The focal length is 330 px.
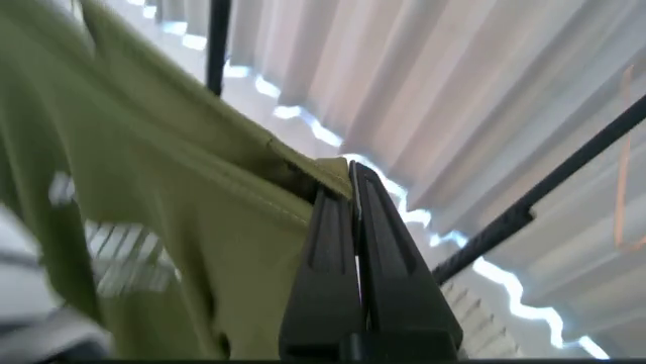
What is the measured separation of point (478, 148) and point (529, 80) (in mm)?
282

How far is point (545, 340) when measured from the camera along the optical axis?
1286 mm

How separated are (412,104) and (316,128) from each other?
0.52 meters

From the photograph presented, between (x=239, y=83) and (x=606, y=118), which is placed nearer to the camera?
(x=606, y=118)

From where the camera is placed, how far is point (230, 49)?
1.69m

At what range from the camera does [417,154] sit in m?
1.40

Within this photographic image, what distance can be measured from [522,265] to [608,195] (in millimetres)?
436

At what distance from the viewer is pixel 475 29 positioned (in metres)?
1.04

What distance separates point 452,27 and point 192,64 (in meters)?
1.29

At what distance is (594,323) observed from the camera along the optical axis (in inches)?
47.76

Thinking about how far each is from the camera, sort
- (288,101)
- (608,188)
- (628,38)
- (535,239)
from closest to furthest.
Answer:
(628,38) → (608,188) → (535,239) → (288,101)

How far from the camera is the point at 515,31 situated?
98.0 cm

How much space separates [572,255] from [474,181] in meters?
0.43

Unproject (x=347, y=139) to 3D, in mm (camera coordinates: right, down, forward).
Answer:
(128, -204, 1530)

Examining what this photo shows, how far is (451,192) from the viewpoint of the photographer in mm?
1358

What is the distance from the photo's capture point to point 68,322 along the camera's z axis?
2.148 ft

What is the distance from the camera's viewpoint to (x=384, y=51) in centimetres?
126.2

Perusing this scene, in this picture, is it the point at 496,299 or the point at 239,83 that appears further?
the point at 239,83

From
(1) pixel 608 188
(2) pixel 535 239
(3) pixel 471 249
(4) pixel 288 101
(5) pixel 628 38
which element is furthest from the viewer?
(4) pixel 288 101

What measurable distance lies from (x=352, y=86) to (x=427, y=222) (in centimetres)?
70.0

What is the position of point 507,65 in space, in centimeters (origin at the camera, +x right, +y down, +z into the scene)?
(60.0, -37.6, 103.4)

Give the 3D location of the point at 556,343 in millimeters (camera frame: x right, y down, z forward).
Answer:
(953, 647, 1291)

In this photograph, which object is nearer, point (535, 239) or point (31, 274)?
point (31, 274)
